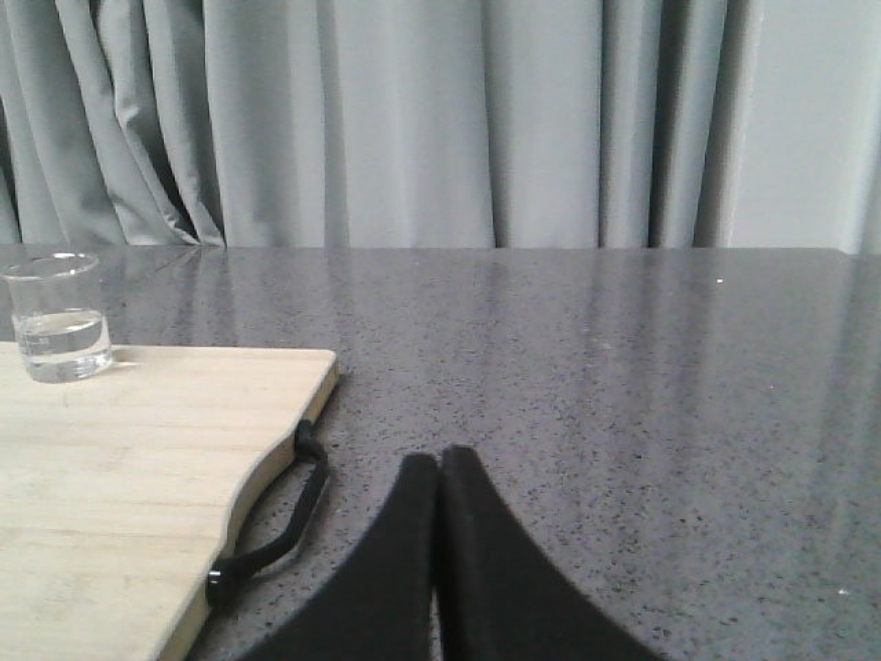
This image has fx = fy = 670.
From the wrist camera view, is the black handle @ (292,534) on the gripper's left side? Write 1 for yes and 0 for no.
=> 1
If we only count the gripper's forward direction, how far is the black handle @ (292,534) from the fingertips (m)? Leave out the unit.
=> 0.114
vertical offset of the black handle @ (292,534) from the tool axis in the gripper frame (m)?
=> down by 0.097
